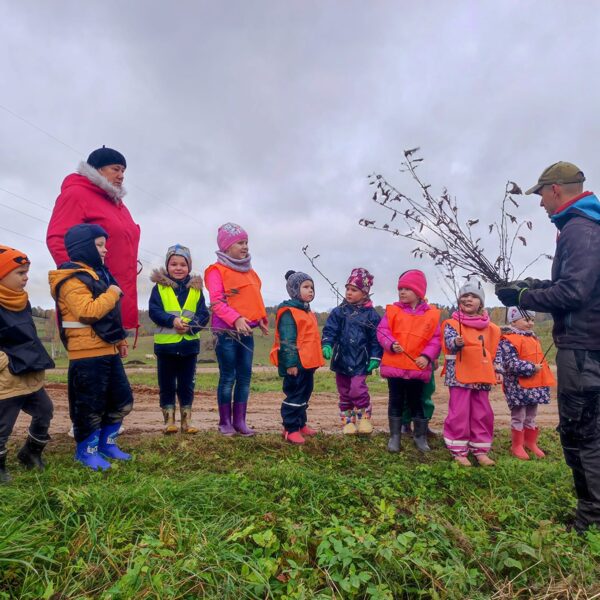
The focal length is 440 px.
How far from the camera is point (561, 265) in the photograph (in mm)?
3166

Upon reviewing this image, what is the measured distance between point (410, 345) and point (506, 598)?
278 cm

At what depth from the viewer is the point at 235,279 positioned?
5.00 m

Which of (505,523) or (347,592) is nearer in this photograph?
(347,592)

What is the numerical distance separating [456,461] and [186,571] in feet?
9.87

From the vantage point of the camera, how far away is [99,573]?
88.7 inches

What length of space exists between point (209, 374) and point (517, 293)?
46.7 ft

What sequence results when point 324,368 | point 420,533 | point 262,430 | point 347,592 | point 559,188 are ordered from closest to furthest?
point 347,592 < point 420,533 < point 559,188 < point 262,430 < point 324,368

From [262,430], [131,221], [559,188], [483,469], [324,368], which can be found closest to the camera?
[559,188]

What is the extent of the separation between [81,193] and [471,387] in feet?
14.2

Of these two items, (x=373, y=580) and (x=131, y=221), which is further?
(x=131, y=221)

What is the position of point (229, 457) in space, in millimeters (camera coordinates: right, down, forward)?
(-667, 1489, 4137)

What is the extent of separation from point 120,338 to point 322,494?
218 centimetres

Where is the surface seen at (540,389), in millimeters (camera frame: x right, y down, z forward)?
(2757, 1026, 5016)

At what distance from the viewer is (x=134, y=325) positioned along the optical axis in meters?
4.57

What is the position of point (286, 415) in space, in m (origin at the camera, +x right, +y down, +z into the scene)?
(-0.15, 1.32, 5.01)

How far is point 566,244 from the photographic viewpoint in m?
3.12

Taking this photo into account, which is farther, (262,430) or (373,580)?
(262,430)

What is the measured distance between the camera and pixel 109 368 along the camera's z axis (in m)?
3.84

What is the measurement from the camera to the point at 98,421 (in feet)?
12.3

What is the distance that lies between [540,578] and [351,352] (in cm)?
295

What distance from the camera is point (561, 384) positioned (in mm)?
3076

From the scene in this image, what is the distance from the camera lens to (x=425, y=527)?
9.05 ft
